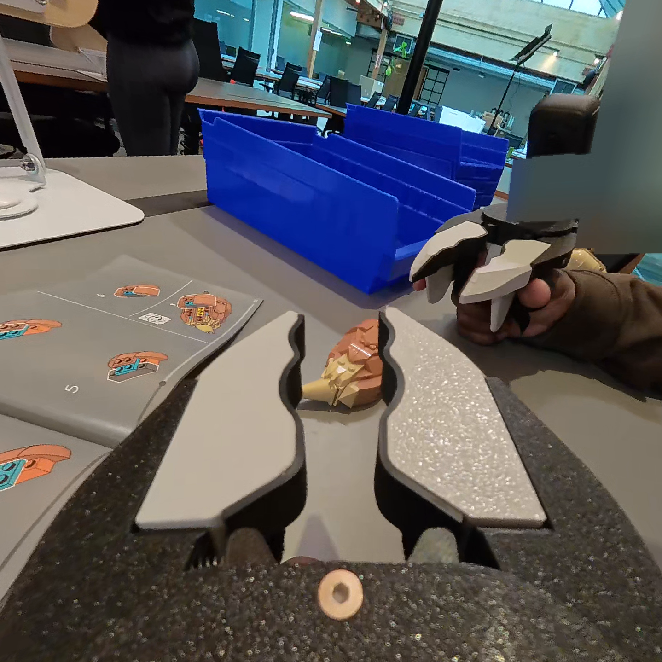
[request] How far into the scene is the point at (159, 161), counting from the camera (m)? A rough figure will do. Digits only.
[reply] 0.59
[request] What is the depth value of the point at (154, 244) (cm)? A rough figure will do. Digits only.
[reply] 37
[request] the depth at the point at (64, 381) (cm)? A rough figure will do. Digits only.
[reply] 18
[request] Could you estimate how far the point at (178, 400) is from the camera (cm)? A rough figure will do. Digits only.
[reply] 9
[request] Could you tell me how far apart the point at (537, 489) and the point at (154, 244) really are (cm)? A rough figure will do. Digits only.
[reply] 38
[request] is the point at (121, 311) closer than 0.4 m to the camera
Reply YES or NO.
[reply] YES
